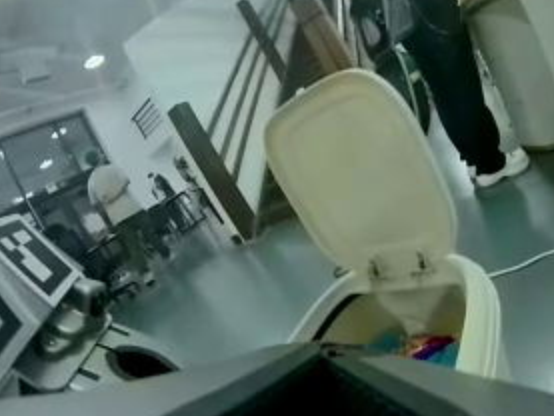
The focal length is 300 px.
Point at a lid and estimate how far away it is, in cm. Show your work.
Pixel: (349, 155)
Endpoints: (314, 86), (407, 272)
Apparent size = √((407 - 314)² + (272 - 86)²) = 208 px
Physical size ≈ 25.0 cm
Depth = focal length · physical size / apparent size = 300 · 25.0 / 208 = 36.1 cm
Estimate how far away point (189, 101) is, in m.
2.909
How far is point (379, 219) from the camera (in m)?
0.358
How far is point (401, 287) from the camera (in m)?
0.361
